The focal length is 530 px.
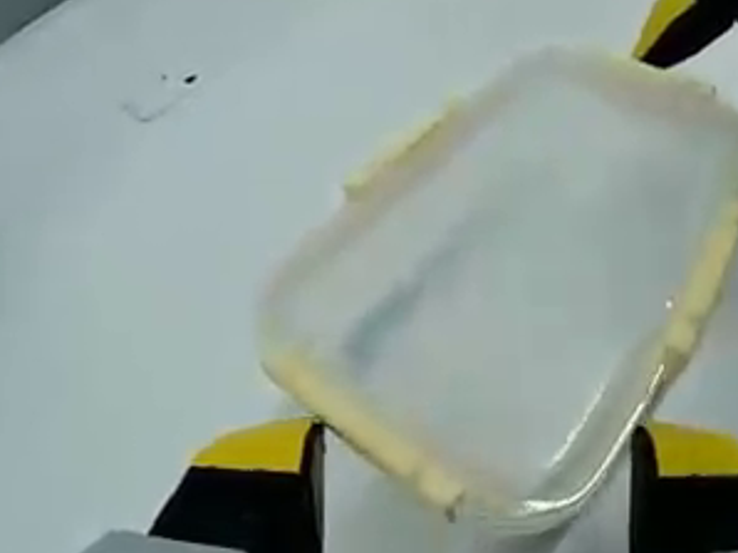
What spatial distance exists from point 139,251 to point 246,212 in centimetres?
6.9

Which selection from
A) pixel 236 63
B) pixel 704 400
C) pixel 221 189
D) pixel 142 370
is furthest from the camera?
pixel 236 63

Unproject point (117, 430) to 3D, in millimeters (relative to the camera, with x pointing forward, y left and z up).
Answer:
(216, 118, -74)

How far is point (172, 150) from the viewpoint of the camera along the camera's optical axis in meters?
0.337

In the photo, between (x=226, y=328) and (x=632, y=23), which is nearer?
(x=226, y=328)

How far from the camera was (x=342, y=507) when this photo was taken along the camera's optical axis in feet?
0.587

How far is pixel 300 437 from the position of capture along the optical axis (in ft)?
0.360

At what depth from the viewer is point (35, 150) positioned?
15.53 inches

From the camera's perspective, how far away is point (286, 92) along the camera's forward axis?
350 mm

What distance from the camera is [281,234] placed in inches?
10.48

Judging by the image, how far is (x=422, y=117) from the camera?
11.88 inches

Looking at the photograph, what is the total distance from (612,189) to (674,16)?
8.0 cm

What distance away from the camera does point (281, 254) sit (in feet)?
0.848

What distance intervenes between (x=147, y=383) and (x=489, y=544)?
161 mm

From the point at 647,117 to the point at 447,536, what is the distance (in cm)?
18.1

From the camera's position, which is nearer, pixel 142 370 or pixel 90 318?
pixel 142 370

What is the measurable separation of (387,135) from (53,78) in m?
0.448

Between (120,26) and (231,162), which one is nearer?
(231,162)

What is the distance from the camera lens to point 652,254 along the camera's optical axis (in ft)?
0.566

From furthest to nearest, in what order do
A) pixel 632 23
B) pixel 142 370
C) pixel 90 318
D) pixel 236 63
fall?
pixel 236 63 > pixel 632 23 > pixel 90 318 > pixel 142 370

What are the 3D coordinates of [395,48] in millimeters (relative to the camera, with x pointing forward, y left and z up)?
(361, -15, 167)

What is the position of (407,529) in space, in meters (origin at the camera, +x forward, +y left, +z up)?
(0.169, -0.009, -0.089)

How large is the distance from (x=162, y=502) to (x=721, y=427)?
0.219 m
